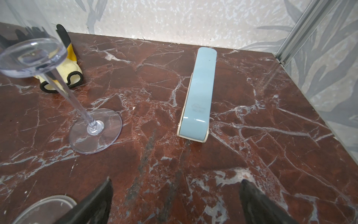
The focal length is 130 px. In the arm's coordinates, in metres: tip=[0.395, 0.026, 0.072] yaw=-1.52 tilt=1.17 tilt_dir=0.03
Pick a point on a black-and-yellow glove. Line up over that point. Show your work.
Black-and-yellow glove: at (73, 64)
Spot straight below the gripper: (169, 199)
Offset right in the picture ≈ -0.202 m
Offset up in the picture ≈ 0.216 m
Picture right, in the arm's axes = (cos(yaw), sin(yaw)) = (cos(-1.52), sin(-1.52)) = (0.051, -0.999)
Picture up, in the arm's axes = (-sin(yaw), cos(yaw)) = (0.999, 0.051)
Move = offset right × picture right + offset up × picture up = -0.202 × (0.051, -0.999) + 0.216 × (0.999, 0.051) = (0.205, 0.213) m
Goal = tip + move = (0.395, 0.026) + (0.205, 0.213) = (0.600, 0.239) m
Distance to move = √(0.205² + 0.213²) = 0.296 m
Lined up before moving (within 0.02 m)? 0.296 ≥ 0.02, so no
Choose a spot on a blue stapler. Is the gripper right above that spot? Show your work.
Blue stapler: at (199, 93)
Spot straight below the gripper: (169, 199)
Offset right in the picture ≈ 0.036 m
Offset up in the picture ≈ 0.106 m
Picture right, in the arm's axes = (cos(yaw), sin(yaw)) = (cos(-1.52), sin(-1.52)) = (0.051, -0.999)
Picture up, in the arm's axes = (-sin(yaw), cos(yaw)) = (0.999, 0.051)
Move = offset right × picture right + offset up × picture up = 0.036 × (0.051, -0.999) + 0.106 × (0.999, 0.051) = (0.108, -0.031) m
Goal = tip + move = (0.395, 0.026) + (0.108, -0.031) = (0.503, -0.005) m
Distance to move = √(0.108² + (-0.031)²) = 0.112 m
Lined up (within 0.02 m)? 0.112 ≥ 0.02, so no
